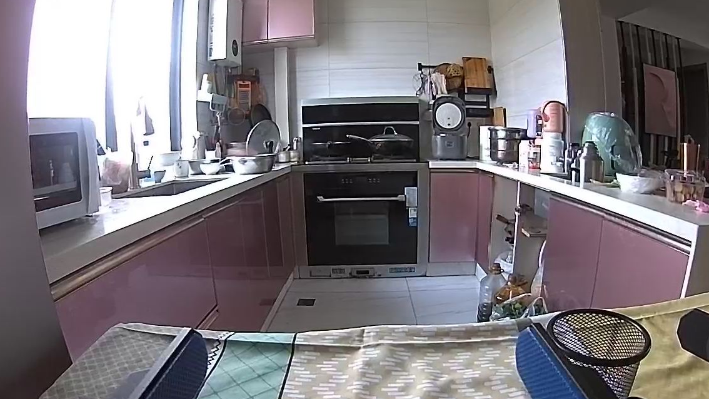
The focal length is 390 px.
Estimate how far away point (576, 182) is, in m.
1.358
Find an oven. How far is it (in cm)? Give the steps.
Location: (361, 213)
Endpoints: (303, 221), (426, 219)
Size in the image = √((426 - 303)² + (221 - 219)²) = 123 px
Physical size ≈ 82.2 cm
Distance from the camera = focal length × physical size / size in the image = 390 × 82.2 / 123 = 260.6 cm
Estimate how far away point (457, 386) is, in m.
0.348
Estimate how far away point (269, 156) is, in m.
1.949
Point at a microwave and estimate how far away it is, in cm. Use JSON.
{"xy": [62, 145], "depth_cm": 67.0}
